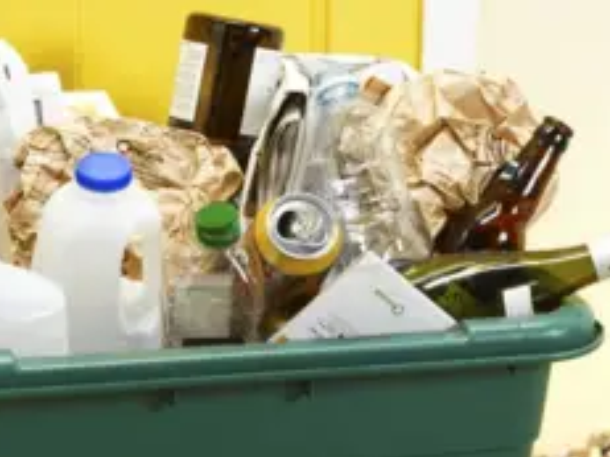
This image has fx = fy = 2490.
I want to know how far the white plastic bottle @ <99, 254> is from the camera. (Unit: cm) Depth: 170.9 cm.
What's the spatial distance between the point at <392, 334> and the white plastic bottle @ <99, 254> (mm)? Around 208 mm, point to point.
